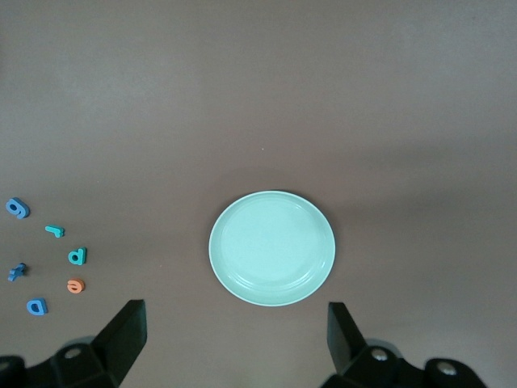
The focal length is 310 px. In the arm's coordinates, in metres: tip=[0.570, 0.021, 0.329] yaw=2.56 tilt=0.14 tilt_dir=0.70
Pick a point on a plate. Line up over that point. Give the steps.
Plate: at (271, 246)
Where the gripper would land: (260, 181)
Error right in the picture ≈ 0.018 m
Error up in the picture ≈ -0.108 m
Picture right, in the arm's axes = (cos(yaw), sin(yaw)) = (cos(2.56), sin(2.56)) = (-0.836, 0.549)
Picture up, in the arm's axes = (-sin(yaw), cos(yaw)) = (-0.549, -0.836)
Move = error right * picture right + error up * picture up = 0.018 * (-0.836, 0.549) + (-0.108) * (-0.549, -0.836) = (0.044, 0.100) m
New position = tip + move = (0.570, 0.021) + (0.044, 0.100) = (0.614, 0.121) m
Length of the move = sqrt(0.044^2 + 0.100^2) = 0.109 m
Already lined up (within 0.02 m)? 0.109 >= 0.02, so no
